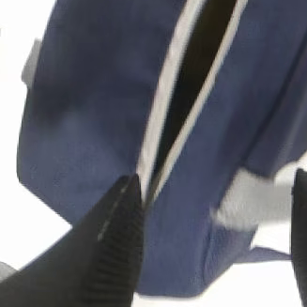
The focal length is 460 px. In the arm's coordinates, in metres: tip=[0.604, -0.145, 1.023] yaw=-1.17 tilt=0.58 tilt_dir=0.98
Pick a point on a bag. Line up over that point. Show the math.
Bag: pixel (105, 42)
Going straight down, the gripper lands at: (247, 191)
Gap right in the image ≈ -0.053 m
Gap up in the image ≈ 0.053 m
Image right, in the arm's axes = (cos(yaw), sin(yaw)) = (cos(-1.17), sin(-1.17)) = (0.390, -0.921)
Image up, in the arm's axes = (-sin(yaw), cos(yaw)) = (0.921, 0.390)
Move = gap right × image right + gap up × image up = -0.053 × (0.390, -0.921) + 0.053 × (0.921, 0.390) = (0.028, 0.069) m
Goal = tip + move = (0.604, -0.145) + (0.028, 0.069) = (0.632, -0.076) m
Distance to move = √(0.028² + 0.069²) = 0.074 m
Lined up already (within 0.02 m)? 0.074 ≥ 0.02, so no
